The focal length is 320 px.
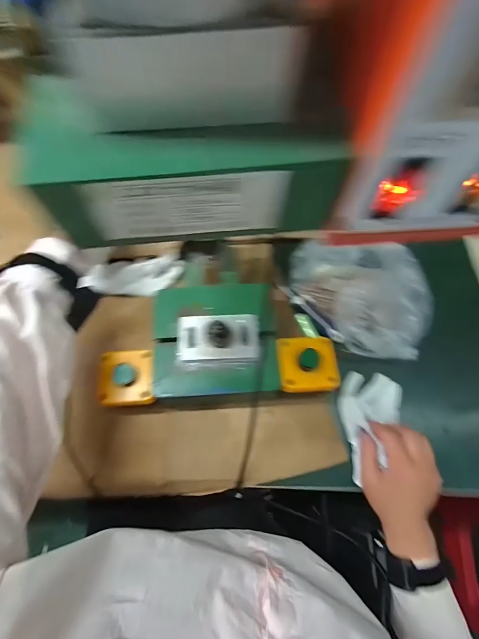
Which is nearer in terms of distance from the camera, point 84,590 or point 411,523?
point 84,590

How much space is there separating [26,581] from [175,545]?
0.423 ft

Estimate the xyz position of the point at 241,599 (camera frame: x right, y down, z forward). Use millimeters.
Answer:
(1, 237, 253)

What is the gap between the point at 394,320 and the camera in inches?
19.13

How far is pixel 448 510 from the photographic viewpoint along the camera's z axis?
2.863ft

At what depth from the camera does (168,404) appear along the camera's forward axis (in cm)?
44.1

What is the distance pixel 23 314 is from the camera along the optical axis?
29.4cm

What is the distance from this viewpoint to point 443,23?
90 millimetres

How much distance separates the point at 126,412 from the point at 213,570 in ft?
0.734

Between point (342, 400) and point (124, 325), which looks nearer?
point (342, 400)

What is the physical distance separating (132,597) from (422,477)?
33.1 centimetres

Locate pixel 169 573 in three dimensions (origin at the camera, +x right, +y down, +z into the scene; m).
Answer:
(-0.057, 0.205, 0.240)

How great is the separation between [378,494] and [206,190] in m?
0.406

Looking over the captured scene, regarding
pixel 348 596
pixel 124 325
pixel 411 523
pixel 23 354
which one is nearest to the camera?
pixel 23 354

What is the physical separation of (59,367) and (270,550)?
316 millimetres

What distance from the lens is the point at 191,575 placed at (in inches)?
9.71

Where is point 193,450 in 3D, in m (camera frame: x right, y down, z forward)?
(-0.063, 0.177, 0.409)

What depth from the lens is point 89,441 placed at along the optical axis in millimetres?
391

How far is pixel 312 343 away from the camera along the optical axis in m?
0.412

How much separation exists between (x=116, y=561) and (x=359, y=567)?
31.9cm

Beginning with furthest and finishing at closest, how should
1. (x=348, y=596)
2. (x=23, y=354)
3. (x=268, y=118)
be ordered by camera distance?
(x=348, y=596), (x=23, y=354), (x=268, y=118)

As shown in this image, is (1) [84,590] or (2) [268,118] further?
(1) [84,590]

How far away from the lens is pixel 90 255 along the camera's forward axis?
40.9 centimetres
